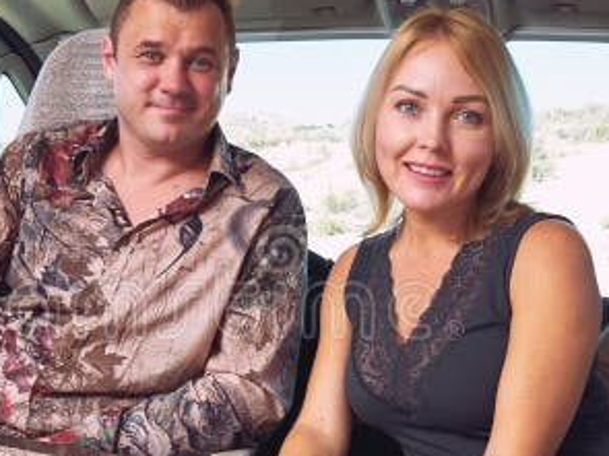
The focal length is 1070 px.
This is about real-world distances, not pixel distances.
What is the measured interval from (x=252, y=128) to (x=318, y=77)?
27cm

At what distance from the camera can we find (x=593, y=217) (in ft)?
10.9

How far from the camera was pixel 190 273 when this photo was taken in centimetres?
190

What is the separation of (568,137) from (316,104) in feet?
2.54

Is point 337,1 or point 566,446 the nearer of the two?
point 566,446

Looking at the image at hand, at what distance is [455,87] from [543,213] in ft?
0.74

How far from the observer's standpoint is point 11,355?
1932mm

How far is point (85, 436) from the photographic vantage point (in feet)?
5.95

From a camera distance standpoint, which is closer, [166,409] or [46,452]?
[46,452]

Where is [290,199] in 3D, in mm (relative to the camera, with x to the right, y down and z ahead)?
(-29, -52, 1987)

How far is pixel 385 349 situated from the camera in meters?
1.66

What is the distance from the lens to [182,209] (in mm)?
1917

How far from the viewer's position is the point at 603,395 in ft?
5.51

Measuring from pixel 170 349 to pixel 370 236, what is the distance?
0.40m

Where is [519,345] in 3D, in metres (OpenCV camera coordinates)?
(0.29, 0.16, 1.51)

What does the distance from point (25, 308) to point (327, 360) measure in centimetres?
59

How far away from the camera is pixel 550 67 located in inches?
131

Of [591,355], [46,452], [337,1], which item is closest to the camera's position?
[46,452]

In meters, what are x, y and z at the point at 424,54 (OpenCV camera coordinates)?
(0.17, -0.25, 1.63)

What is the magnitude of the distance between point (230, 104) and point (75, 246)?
5.39 ft

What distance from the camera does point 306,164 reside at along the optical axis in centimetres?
352

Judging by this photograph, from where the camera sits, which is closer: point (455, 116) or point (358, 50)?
point (455, 116)

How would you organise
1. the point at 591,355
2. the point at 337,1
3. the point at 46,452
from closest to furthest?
the point at 46,452 < the point at 591,355 < the point at 337,1
